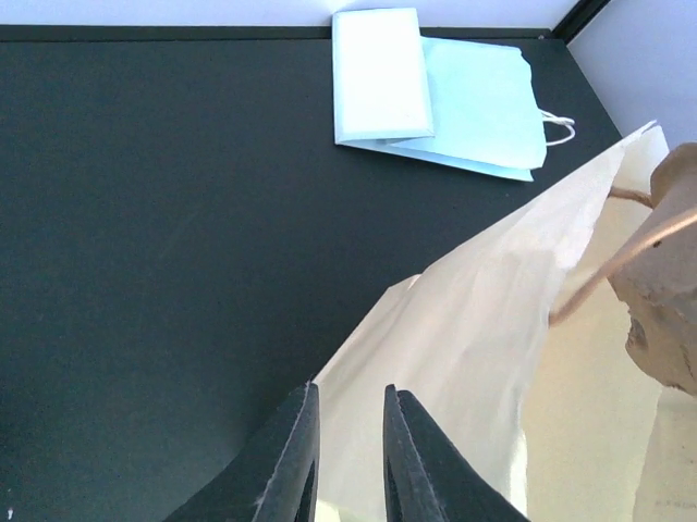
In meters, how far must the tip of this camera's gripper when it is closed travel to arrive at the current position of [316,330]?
0.29

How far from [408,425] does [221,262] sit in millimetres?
334

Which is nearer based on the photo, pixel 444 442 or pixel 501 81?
pixel 444 442

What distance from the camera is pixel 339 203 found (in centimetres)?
44.6

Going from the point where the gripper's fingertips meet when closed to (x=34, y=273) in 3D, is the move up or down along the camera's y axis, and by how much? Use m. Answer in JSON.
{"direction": "up", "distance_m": 0.025}

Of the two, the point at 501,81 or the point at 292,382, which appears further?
the point at 501,81

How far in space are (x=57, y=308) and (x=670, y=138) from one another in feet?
2.74

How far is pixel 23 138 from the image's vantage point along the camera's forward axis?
364 mm

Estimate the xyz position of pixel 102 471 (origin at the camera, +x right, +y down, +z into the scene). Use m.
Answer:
(-0.174, 0.147, 0.298)

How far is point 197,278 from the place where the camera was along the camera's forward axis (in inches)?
14.53

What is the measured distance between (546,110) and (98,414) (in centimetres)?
66.4

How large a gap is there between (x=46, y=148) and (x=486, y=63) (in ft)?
1.69

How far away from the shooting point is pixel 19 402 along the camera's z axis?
29.7 centimetres

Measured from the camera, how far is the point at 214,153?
0.42 metres

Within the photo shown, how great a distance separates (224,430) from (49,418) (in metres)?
0.12

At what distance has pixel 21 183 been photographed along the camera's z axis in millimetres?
350

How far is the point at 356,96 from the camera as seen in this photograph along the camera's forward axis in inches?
19.15

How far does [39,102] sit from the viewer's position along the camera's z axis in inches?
14.96

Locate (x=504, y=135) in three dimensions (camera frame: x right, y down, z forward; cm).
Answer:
(19.2, -15.9, 52.9)

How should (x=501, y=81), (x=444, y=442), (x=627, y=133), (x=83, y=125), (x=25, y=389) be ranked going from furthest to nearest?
1. (x=627, y=133)
2. (x=501, y=81)
3. (x=83, y=125)
4. (x=25, y=389)
5. (x=444, y=442)

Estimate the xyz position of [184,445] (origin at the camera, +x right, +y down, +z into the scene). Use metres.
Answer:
(-0.125, 0.137, 0.321)

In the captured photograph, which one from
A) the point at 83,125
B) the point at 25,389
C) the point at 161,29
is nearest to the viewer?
the point at 25,389

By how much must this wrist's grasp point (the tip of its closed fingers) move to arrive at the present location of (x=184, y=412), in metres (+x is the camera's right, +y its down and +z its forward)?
(-0.128, 0.082, 0.233)

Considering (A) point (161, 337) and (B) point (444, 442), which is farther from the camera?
(A) point (161, 337)

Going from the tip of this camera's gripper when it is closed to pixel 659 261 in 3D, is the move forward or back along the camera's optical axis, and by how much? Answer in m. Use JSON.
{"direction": "forward", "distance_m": 0.033}

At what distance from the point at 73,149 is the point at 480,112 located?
1.470ft

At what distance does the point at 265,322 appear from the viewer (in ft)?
1.23
